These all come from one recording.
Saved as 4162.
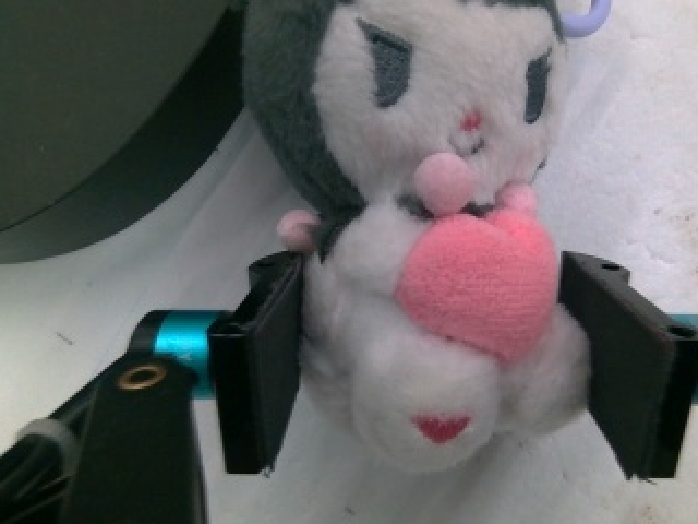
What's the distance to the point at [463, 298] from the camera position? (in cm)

7.0 cm

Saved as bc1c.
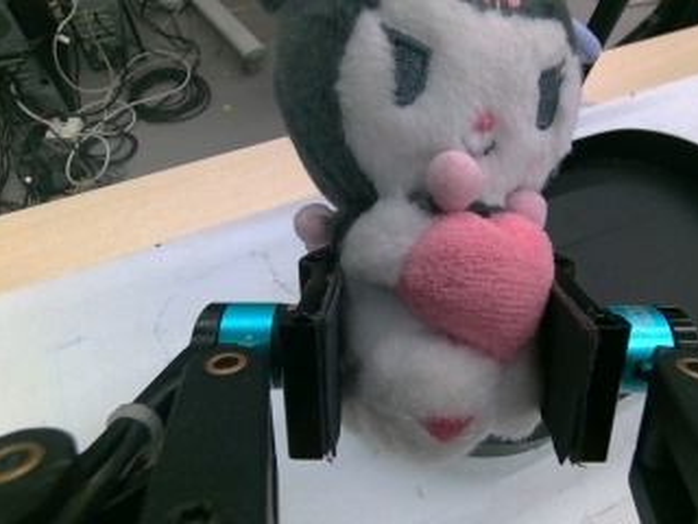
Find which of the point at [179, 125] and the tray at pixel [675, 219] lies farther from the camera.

the point at [179, 125]

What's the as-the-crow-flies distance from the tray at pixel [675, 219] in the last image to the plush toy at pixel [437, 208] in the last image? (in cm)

32.9 cm

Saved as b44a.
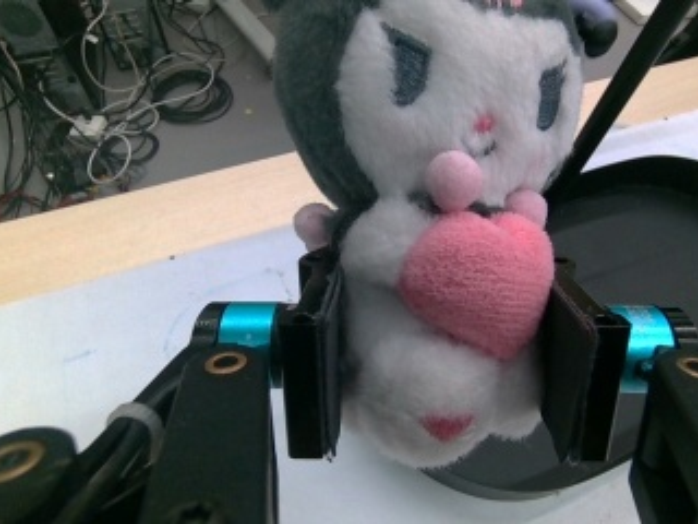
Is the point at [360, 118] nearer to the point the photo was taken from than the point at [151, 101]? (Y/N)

Y

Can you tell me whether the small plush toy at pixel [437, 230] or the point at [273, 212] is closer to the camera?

the small plush toy at pixel [437, 230]

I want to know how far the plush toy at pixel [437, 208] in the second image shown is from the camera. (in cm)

6.6 cm

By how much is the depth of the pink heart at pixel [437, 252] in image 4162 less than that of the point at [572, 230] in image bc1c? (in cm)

23.7 cm

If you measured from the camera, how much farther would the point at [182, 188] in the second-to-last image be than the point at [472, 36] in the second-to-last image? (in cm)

29.3 cm

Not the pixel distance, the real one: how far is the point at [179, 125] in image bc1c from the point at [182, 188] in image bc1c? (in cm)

107.1 cm

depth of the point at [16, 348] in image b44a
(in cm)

26.3 cm

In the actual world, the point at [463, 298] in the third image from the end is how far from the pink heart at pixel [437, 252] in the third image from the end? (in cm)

0.8 cm

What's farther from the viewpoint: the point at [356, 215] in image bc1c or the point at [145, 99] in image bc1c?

the point at [145, 99] in image bc1c

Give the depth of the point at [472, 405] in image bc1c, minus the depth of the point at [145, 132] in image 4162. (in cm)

-2.8 cm

